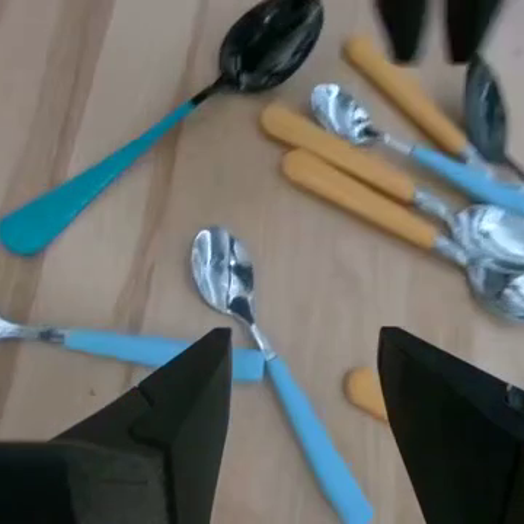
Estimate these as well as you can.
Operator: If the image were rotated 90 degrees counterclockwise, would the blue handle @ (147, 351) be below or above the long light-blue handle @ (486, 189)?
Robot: below
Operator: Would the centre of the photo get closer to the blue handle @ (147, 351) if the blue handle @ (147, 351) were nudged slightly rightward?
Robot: yes
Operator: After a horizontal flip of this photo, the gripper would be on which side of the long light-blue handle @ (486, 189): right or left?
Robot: right
